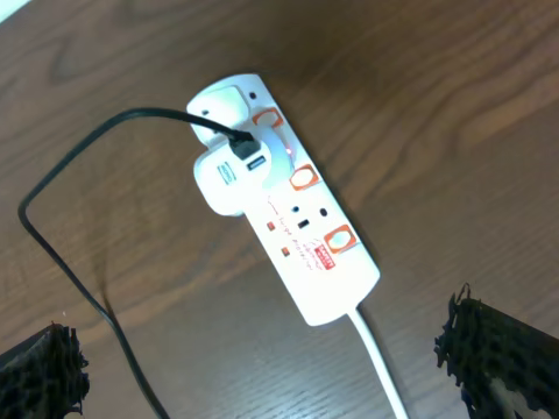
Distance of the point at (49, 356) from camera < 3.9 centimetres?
No

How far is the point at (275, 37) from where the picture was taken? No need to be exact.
33 centimetres

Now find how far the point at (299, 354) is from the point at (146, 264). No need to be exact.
15 centimetres

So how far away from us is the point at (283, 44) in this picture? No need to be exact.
33 centimetres

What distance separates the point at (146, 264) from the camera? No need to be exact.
33 centimetres

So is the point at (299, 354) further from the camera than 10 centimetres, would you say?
Yes

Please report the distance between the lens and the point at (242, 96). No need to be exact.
30 centimetres

